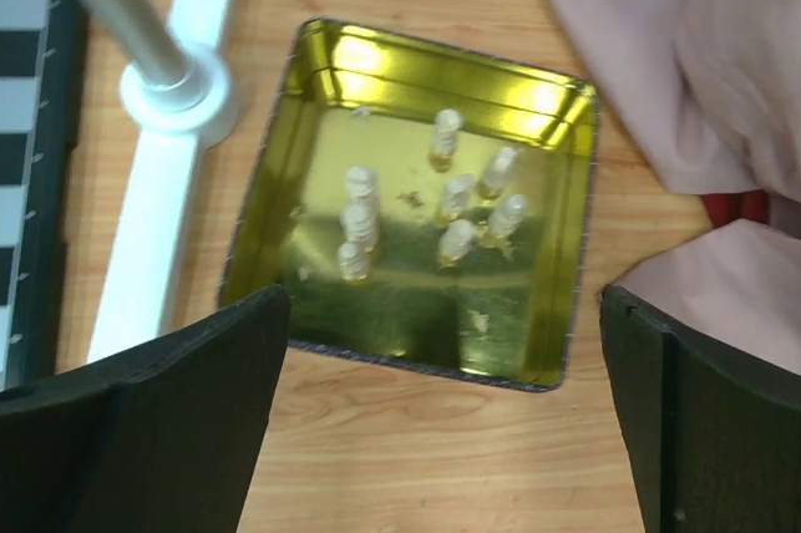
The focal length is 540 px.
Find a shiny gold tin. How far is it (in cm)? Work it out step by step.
Location: (402, 308)
Edge pixels: (255, 170), (584, 241)
Size in the image = √((584 − 255)² + (241 − 170)²) = 337 px
Real size ≈ 17.9 cm
Distance from the camera = focal length × real size / size in the image = 540 × 17.9 / 337 = 28.7 cm
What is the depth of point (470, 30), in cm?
36.1
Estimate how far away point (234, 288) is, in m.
0.265
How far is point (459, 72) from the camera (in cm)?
31.6
